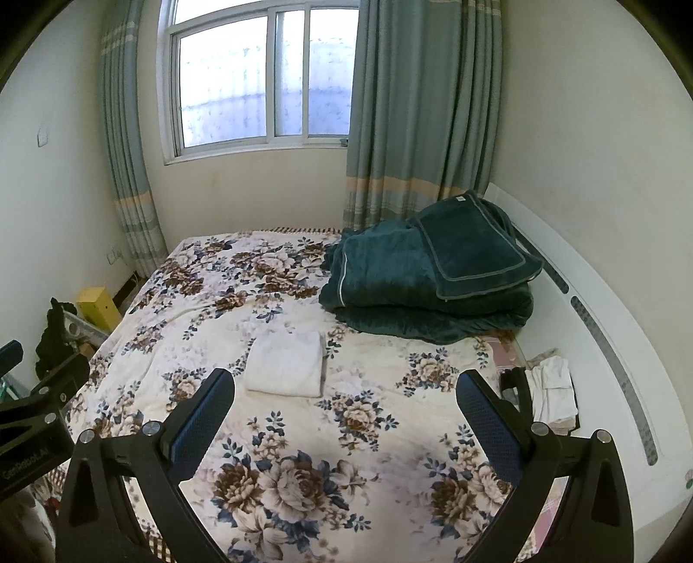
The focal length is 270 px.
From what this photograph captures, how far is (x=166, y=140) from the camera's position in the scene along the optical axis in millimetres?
1346

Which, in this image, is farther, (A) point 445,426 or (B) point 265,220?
(B) point 265,220

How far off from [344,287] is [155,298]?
932mm

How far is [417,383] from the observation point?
0.831 metres

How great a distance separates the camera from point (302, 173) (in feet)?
5.032

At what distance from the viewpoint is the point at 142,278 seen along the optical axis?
1.866 m

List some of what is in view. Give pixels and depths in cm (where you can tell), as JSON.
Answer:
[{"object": "folded dark green blanket", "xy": [429, 282], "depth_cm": 86.7}, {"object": "white headboard", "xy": [607, 329]}]

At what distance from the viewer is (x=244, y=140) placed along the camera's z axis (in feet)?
4.953

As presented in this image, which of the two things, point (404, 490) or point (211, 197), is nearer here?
point (404, 490)

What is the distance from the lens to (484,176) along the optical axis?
4.501 feet

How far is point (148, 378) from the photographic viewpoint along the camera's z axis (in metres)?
0.739

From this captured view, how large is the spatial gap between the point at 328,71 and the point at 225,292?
1454 millimetres

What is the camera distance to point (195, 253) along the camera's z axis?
1342 millimetres

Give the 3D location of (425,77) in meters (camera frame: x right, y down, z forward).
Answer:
(0.448, -1.203, 1.060)

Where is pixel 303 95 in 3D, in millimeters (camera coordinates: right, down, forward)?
(-253, -1207, 1265)

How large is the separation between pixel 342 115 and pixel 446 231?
1.059 metres

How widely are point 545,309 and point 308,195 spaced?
4.864 feet

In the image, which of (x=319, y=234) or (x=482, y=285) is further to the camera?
(x=319, y=234)
